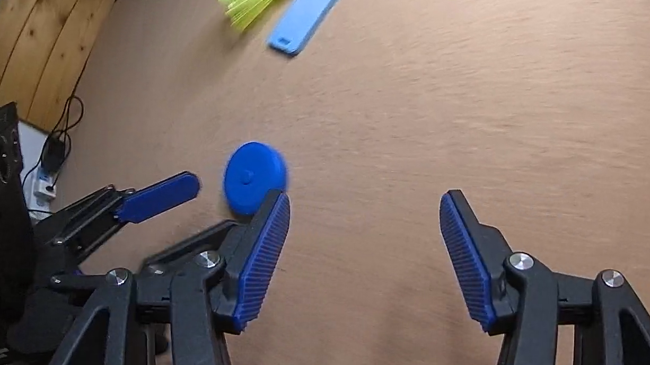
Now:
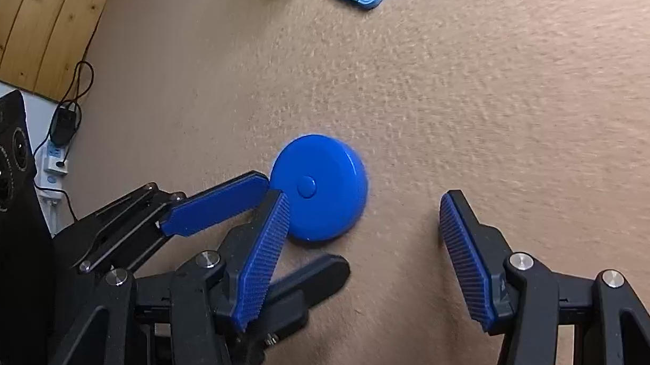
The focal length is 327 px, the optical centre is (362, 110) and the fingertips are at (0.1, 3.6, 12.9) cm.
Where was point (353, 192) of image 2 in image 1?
[276, 181]
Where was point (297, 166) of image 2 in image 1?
[241, 164]
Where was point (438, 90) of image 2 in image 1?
[335, 109]
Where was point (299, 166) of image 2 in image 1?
[243, 164]
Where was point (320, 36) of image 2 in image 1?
[261, 75]
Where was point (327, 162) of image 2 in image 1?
[260, 161]
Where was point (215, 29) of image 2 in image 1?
[188, 72]
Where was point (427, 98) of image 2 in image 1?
[328, 114]
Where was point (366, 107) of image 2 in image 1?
[288, 123]
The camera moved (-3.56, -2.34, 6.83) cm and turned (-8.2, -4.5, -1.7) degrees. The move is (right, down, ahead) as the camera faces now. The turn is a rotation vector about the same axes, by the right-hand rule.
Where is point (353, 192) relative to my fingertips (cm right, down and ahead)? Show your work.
Same point in image 1: (276, 181)
Lens distortion: small
With the camera's turn undone = (276, 181) rotated by (8.2, 4.5, 1.7) degrees = (303, 130)
Parallax in y = 130 − 192 = -62 px
Pixels from centre = 130 − 110 = 20 px
Depth = (focal length × move down − pixels from centre × move ahead) / parallax = (327 × (-2.34) − 20 × 6.83) / (-62) = (-765.18 − 136.6) / (-62) = -901.78 / (-62) = 14.5 cm
Right of the camera = (x − centre x) × depth / focal length = (353 − 362) × 14.5 / 327 = -0.4 cm
Down from the camera = (y − centre y) × depth / focal length = (192 − 110) × 14.5 / 327 = 3.6 cm
From the fingertips = (right, down, depth) − fingertips = (-0.4, 3.6, 14.5) − (0.1, 3.6, 12.9) = (-0.5, 0.0, 1.6) cm
Is that point where the fingertips would close? no
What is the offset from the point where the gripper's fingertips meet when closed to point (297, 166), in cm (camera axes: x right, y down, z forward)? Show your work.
Same point in image 1: (241, 164)
Lens distortion: small
With the camera's turn undone = (241, 164) rotated by (8.2, 4.5, 1.7) degrees = (270, 113)
Parallax in y = 113 − 166 = -53 px
Pixels from centre = 113 − 110 = 3 px
Depth = (focal length × move down − pixels from centre × move ahead) / parallax = (327 × (-2.34) − 3 × 6.83) / (-53) = (-765.18 − 20.49) / (-53) = -785.67 / (-53) = 14.8 cm
Right of the camera = (x − centre x) × depth / focal length = (297 − 362) × 14.8 / 327 = -2.9 cm
Down from the camera = (y − centre y) × depth / focal length = (166 − 110) × 14.8 / 327 = 2.5 cm
From the fingertips = (right, down, depth) − fingertips = (-2.9, 2.5, 14.8) − (0.1, 3.6, 12.9) = (-3.0, -1.1, 1.9) cm
Is that point where the fingertips would close? no
